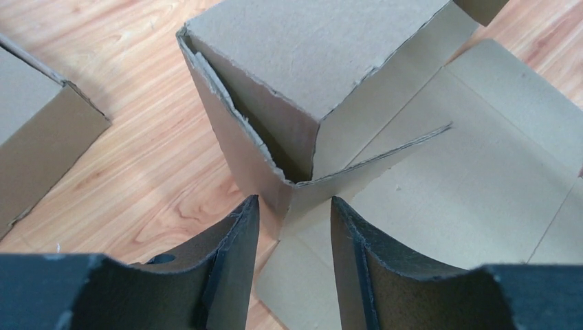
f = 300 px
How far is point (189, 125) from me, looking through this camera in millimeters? Roughly 276 mm from the viewpoint.
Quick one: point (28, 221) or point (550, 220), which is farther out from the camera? Probably point (550, 220).
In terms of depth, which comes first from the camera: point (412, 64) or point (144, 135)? Point (144, 135).
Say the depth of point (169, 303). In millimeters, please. 50 mm from the camera.
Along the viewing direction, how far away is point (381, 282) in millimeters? 61 mm from the camera.
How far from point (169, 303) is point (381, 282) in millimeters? Just about 41 mm.
